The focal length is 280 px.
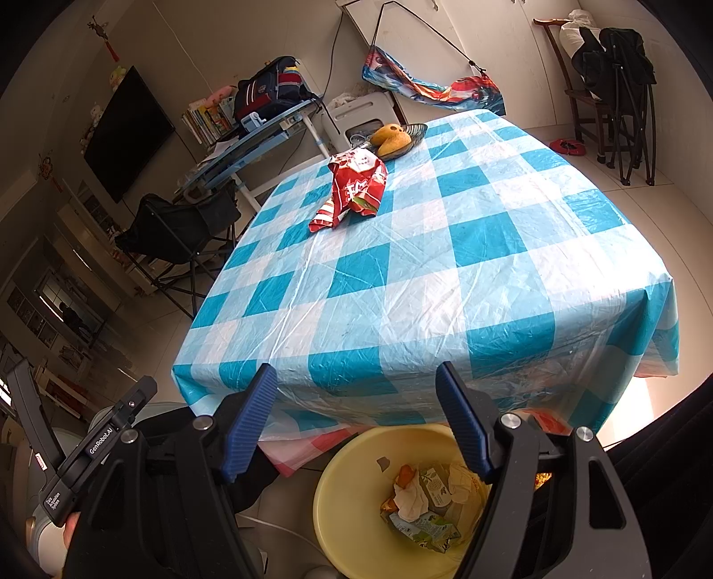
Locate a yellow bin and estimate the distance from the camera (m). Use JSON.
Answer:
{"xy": [352, 490], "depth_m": 0.323}

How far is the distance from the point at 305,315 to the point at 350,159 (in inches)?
9.02

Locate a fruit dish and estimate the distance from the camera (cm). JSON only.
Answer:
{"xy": [395, 136], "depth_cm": 37.4}

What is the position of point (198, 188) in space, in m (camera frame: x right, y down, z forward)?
(-0.989, -0.694, 1.417)

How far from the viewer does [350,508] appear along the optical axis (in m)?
0.309

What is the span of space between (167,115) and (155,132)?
0.166m

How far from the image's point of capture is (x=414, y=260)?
217mm

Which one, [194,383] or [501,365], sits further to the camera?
[194,383]

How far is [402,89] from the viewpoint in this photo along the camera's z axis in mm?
948

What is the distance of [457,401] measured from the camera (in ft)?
0.283

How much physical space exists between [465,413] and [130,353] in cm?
270.1

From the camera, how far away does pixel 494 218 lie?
203 millimetres

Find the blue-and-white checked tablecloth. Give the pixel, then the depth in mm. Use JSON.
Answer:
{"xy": [446, 276], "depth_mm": 188}

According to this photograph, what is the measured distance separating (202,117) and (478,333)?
179.6 cm

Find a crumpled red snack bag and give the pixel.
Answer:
(352,192)

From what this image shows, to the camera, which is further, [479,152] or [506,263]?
[479,152]

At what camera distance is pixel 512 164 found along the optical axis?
9.62 inches

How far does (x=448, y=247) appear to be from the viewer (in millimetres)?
207

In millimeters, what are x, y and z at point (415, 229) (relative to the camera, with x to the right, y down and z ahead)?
(54, -65, 246)

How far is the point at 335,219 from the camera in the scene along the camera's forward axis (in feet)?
1.050
